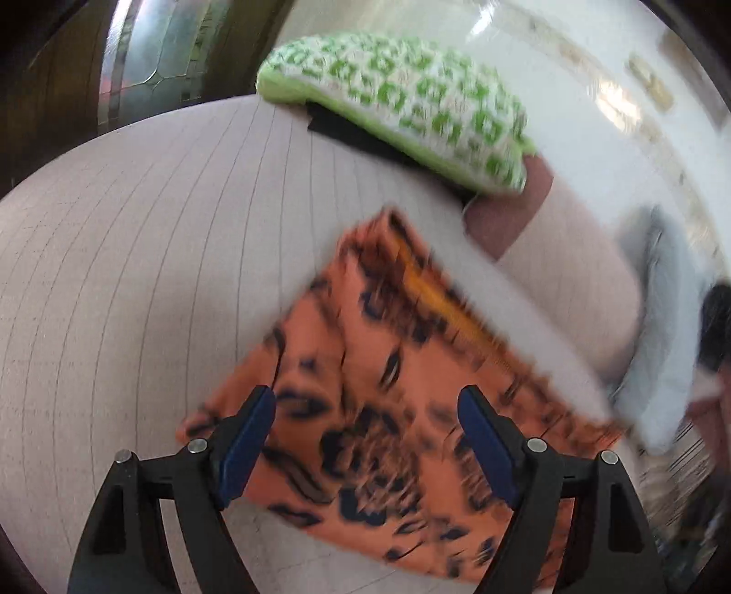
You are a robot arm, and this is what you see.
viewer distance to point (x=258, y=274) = 22 centimeters
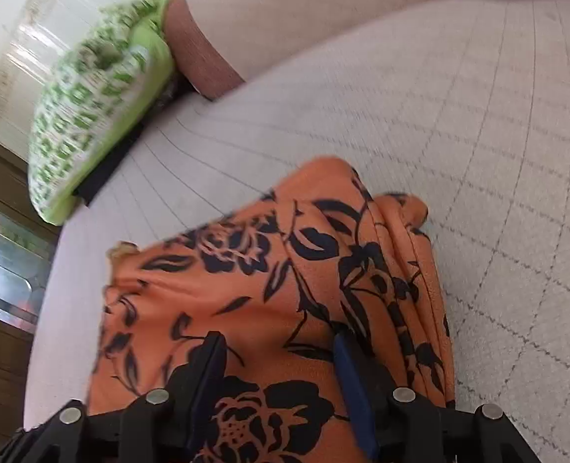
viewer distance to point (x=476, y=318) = 12 centimeters
